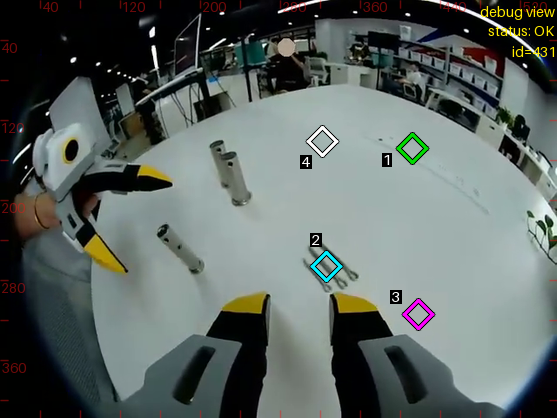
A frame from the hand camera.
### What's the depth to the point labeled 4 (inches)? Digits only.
12.6

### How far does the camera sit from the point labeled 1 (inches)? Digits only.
11.9

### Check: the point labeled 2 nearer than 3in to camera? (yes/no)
no

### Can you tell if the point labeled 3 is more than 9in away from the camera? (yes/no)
no

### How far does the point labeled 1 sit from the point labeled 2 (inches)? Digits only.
12.5

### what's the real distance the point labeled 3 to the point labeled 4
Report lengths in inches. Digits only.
12.1

